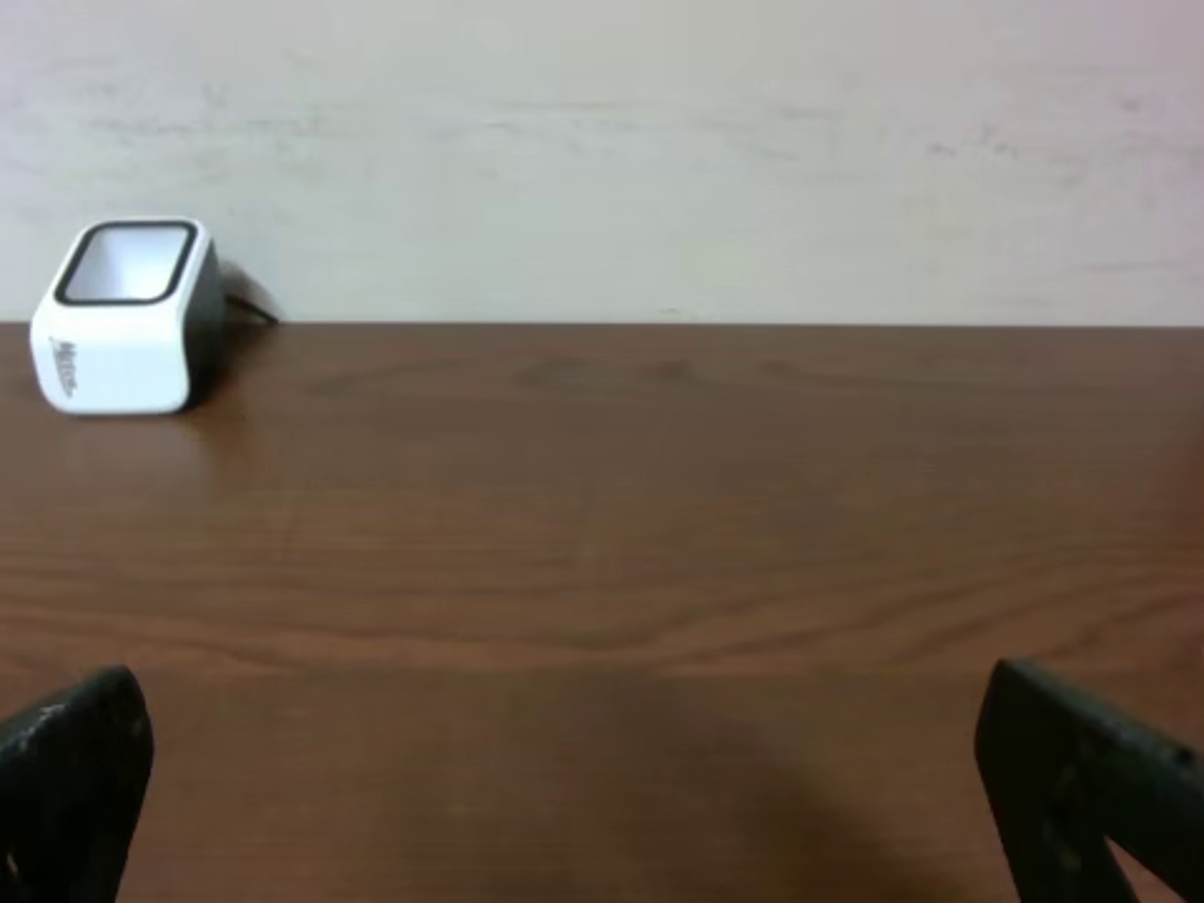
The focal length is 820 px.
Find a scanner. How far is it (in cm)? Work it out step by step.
Pixel: (126, 319)
Edge pixels: (33, 316), (224, 316)
Size in pixels = 224 - 33 = 191 px
Real size ≈ 10.9 cm
Depth = focal length * real size / size in pixels = 820 * 10.9 / 191 = 46.8 cm
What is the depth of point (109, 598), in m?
0.348
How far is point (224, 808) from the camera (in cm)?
26.3
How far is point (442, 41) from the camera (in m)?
0.513
